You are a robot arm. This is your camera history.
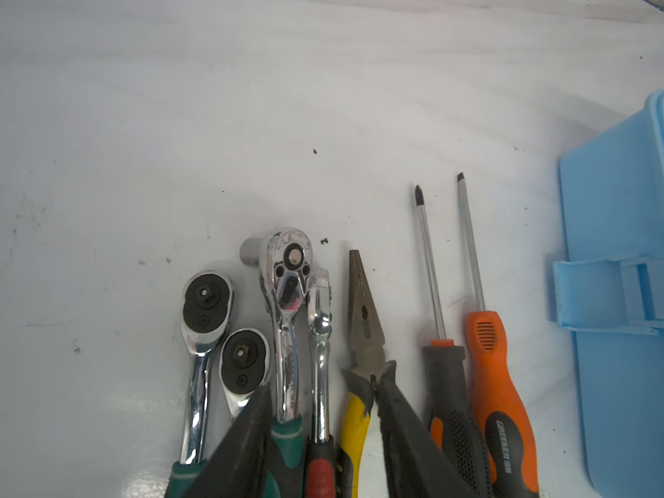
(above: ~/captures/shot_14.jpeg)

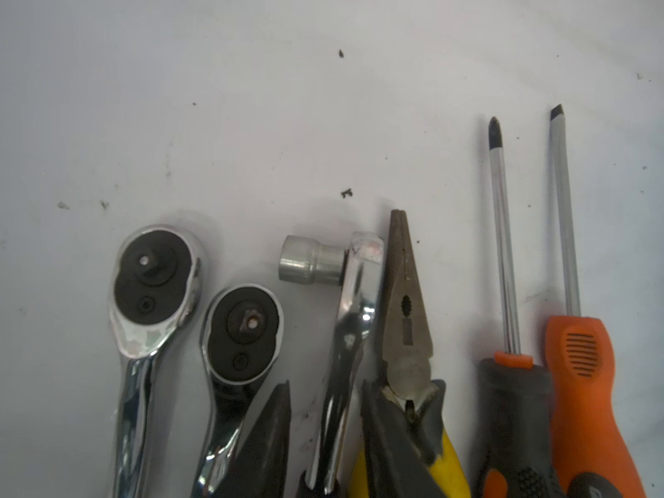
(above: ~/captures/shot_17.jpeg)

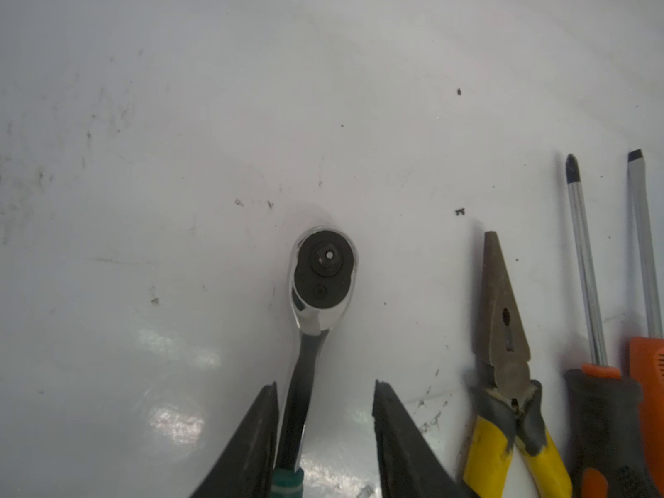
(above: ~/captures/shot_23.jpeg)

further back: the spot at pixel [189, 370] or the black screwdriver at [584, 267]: The black screwdriver at [584, 267].
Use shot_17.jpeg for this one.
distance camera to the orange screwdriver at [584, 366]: 0.119 m.
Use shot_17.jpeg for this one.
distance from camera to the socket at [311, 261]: 0.105 m.
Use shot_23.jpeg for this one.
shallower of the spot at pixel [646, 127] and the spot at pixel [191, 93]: The spot at pixel [191, 93].
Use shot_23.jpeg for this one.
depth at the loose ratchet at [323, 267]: 0.108 m.
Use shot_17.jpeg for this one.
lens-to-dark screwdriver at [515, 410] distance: 0.110 m.
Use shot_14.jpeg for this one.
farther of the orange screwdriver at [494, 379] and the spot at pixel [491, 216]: The spot at pixel [491, 216].
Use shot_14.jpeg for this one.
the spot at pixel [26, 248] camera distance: 0.145 m.
